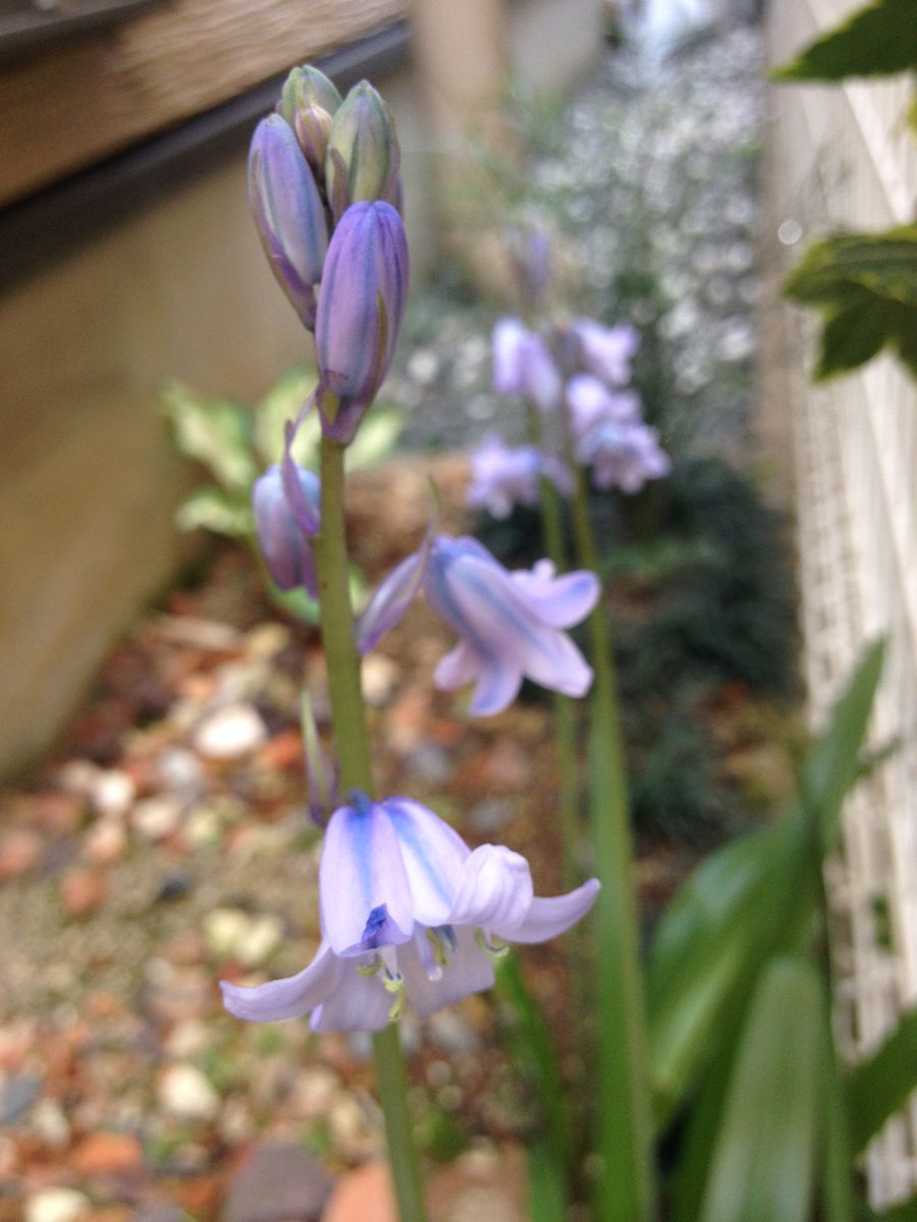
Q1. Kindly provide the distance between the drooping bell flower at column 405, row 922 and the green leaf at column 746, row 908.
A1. 135 mm

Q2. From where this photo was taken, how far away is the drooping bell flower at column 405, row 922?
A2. 144 mm

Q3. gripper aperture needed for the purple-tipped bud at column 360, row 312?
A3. 7 mm

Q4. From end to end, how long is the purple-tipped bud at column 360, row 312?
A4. 21 mm

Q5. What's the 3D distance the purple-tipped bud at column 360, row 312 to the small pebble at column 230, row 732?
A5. 274 mm

